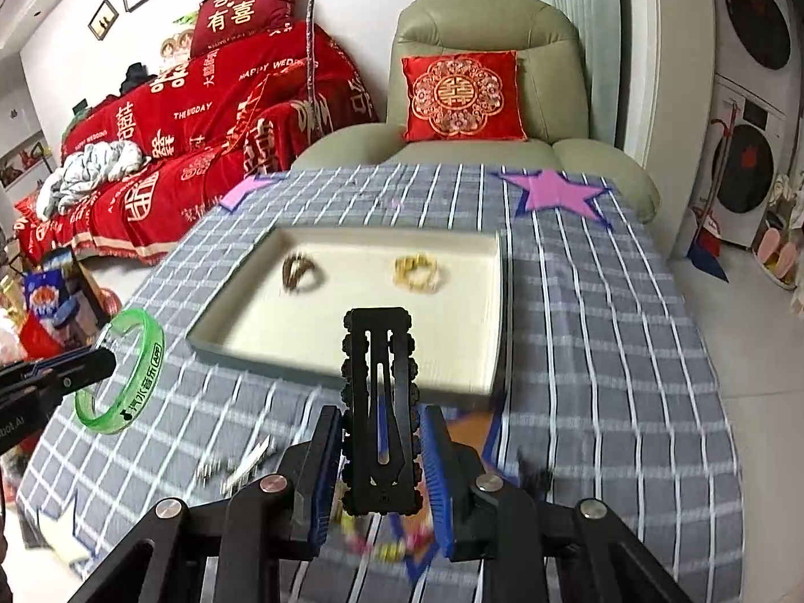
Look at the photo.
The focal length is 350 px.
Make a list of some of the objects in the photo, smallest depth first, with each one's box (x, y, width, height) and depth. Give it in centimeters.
- colorful beaded bracelet: [340, 509, 93, 54], 19.8 cm
- silver hair clip: [220, 435, 57, 63], 25.0 cm
- white tray: [187, 227, 315, 178], 36.1 cm
- yellow bracelet: [393, 253, 46, 40], 38.1 cm
- brown bracelet: [282, 254, 35, 38], 40.7 cm
- red cushion: [402, 51, 125, 91], 92.6 cm
- red sofa: [15, 23, 361, 241], 141.0 cm

